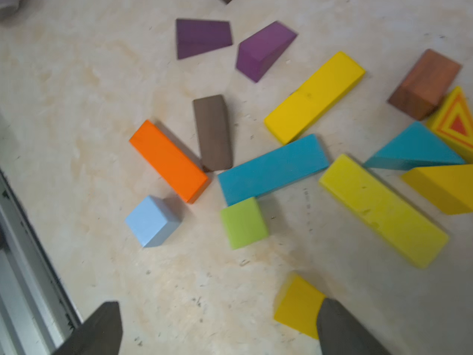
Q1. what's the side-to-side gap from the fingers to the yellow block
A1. Right by 1.9 inches.

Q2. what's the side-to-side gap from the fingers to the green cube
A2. Right by 0.6 inches.

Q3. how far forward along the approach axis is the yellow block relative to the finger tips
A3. Approximately 1.8 inches.

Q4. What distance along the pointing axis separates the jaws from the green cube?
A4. Approximately 3.5 inches.

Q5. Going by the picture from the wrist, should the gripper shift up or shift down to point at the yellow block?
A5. Down.

